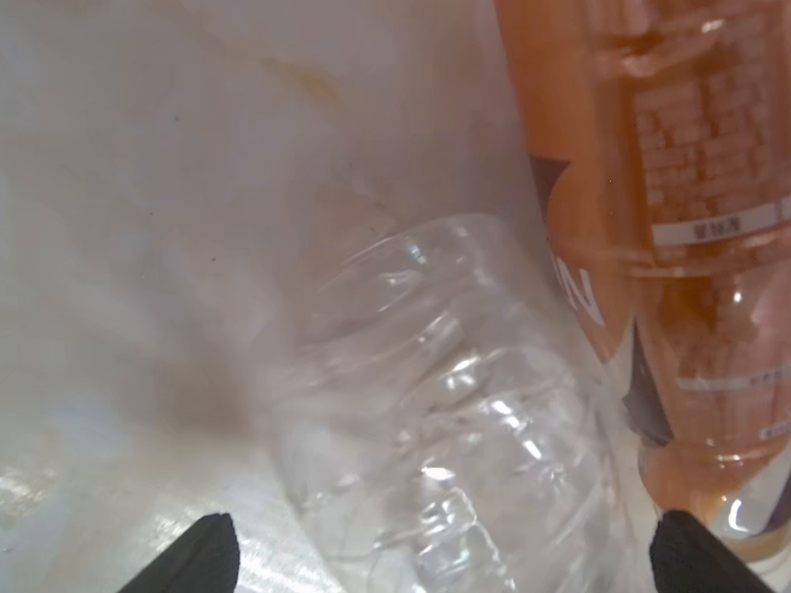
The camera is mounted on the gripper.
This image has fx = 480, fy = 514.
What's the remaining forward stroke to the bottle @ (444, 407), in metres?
Around 0.037m forward.
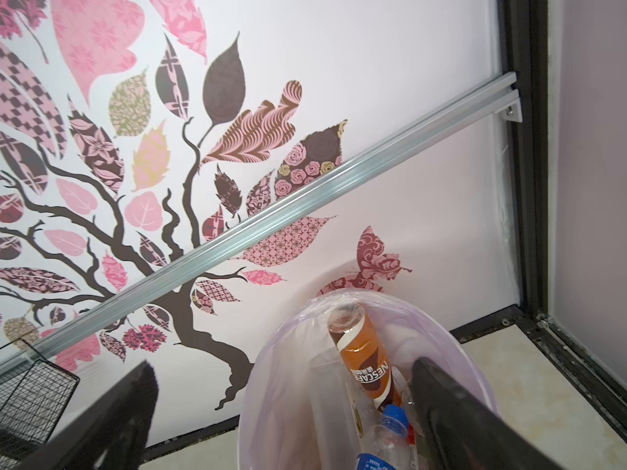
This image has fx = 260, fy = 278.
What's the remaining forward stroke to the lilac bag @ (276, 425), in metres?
Around 0.135m forward.
